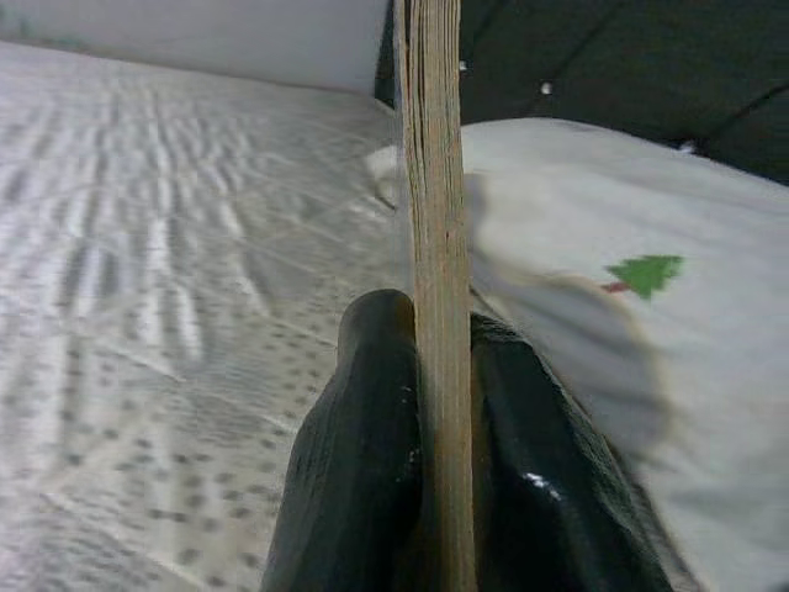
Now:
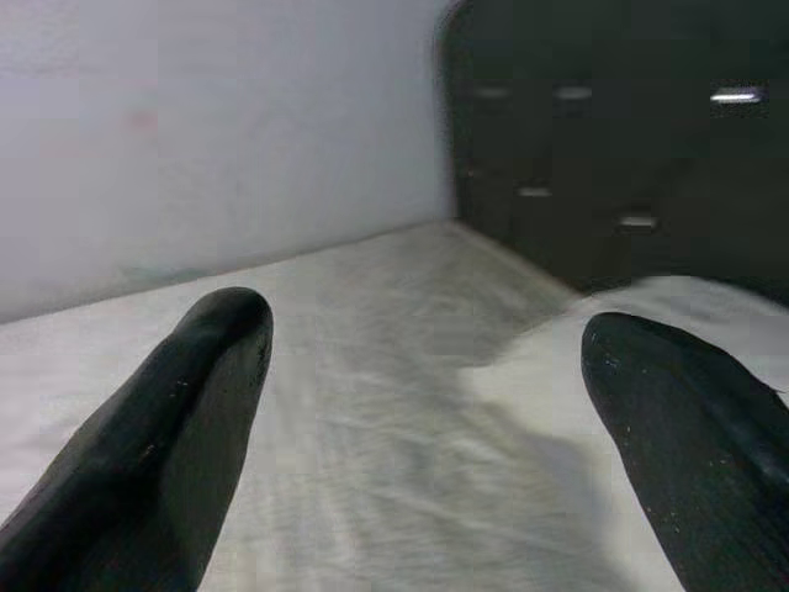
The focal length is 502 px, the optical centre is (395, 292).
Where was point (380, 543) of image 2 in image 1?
[273, 239]
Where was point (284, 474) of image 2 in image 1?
[180, 184]
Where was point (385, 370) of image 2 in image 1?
[294, 158]
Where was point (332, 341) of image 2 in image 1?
[243, 129]
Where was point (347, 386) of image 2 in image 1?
[254, 156]
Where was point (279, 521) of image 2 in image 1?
[171, 206]
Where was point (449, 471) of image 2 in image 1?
[345, 220]
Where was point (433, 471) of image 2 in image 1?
[330, 216]
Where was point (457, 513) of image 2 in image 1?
[348, 241]
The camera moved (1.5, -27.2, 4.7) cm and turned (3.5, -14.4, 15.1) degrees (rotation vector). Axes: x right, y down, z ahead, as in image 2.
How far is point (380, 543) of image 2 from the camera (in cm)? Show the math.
In image 1: (273, 239)
Lens distortion: small
With the camera's turn undone = (273, 239) rotated by (-3.5, 14.4, -15.1) degrees = (395, 287)
Disparity in y = 287 − 543 = -256 px
Pixels from centre = 287 − 292 = -5 px
Depth = (focal length × move down − pixels from centre × move ahead) ÷ disparity = (502 × (-27.2) − (-5) × 4.7) ÷ (-256) = (-13654.4 − (-23.5)) ÷ (-256) = -13630.9 ÷ (-256) = 53.2 cm
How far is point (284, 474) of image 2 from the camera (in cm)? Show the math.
In image 1: (180, 184)
Lens distortion: small
With the camera's turn undone = (180, 184) rotated by (-3.5, 14.4, -15.1) degrees = (303, 261)
Disparity in y = 261 − 474 = -213 px
Pixels from centre = 261 − 292 = -31 px
Depth = (focal length × move down − pixels from centre × move ahead) ÷ disparity = (502 × (-27.2) − (-31) × 4.7) ÷ (-213) = (-13654.4 − (-145.7)) ÷ (-213) = -13508.7 ÷ (-213) = 63.4 cm
